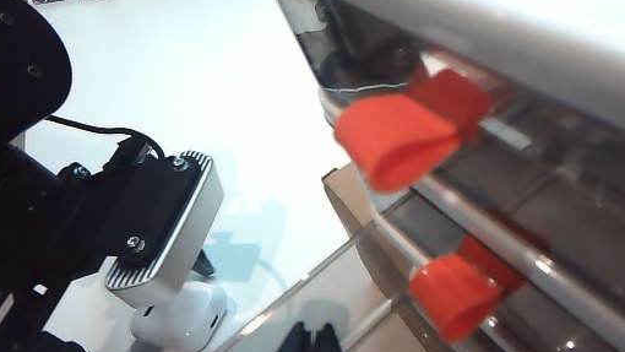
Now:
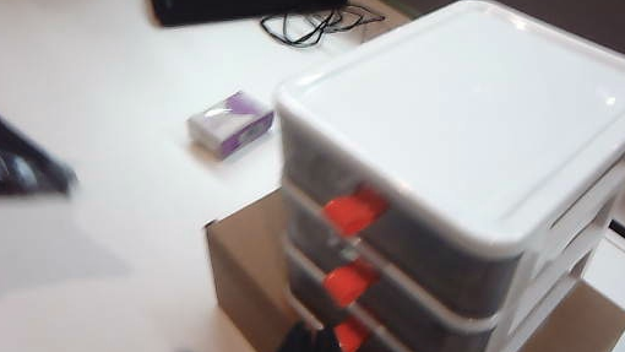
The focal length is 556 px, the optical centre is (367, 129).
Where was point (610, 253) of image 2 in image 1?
out of view
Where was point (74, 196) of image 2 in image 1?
[225, 161]
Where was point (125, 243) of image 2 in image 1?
[273, 207]
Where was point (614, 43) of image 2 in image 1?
out of view
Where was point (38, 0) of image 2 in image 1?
out of view
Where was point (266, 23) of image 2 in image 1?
out of view
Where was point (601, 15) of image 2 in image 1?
out of view
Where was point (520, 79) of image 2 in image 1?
out of view
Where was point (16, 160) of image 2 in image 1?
moved
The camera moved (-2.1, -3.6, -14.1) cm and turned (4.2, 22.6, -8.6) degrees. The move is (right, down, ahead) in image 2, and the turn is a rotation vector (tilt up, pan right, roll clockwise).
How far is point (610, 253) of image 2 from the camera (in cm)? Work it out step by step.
Match in image 1: out of view, so can't triangulate
Estimated depth ≈ 52.0 cm
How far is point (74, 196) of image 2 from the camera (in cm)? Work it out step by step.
Match in image 1: (225, 161)
Lens distortion: small
Without the rotation = (225, 161) rotated by (-4.2, -22.6, 8.6) degrees = (-60, 168)
Shift in x = -60 - 74 = -134 px
Pixels from centre = -60 - 367 = -427 px
Depth = (focal length · move right - pixels from centre · move ahead) / shift = (556 · (-2.1) - (-427) · (-14.1)) / (-134) = (-1167.6 - 6020.7) / (-134) = -7188.3 / (-134) = 53.6 cm
